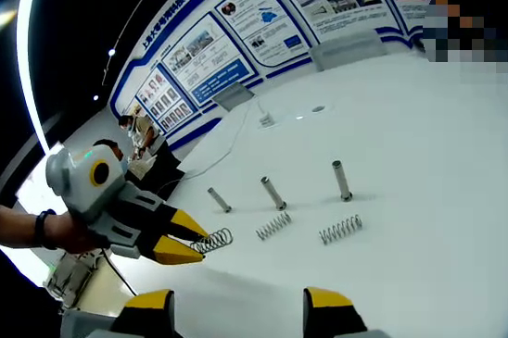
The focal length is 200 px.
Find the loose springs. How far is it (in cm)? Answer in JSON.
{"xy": [274, 225], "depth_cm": 27.1}
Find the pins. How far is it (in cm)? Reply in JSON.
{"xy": [220, 199], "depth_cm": 36.4}
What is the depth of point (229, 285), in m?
0.25
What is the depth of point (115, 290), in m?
2.07
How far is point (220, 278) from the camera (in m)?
0.27
